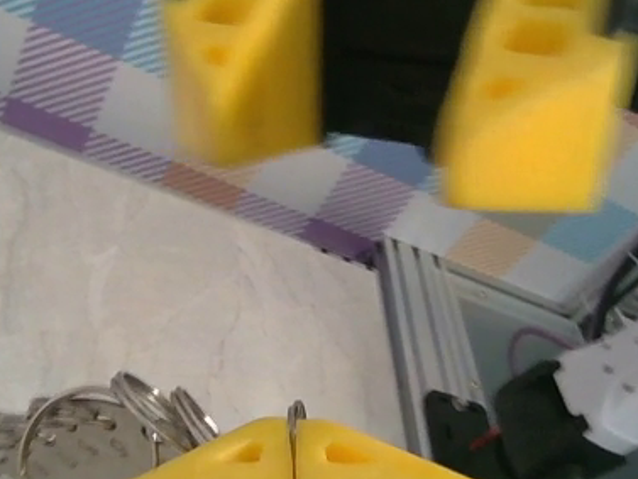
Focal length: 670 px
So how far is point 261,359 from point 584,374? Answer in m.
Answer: 0.251 m
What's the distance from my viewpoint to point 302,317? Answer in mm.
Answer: 629 mm
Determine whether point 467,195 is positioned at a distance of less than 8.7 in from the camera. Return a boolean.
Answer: true
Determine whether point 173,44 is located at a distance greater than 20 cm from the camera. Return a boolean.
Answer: false
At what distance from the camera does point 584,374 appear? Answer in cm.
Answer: 48.4 cm
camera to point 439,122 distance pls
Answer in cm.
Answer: 18.3 cm
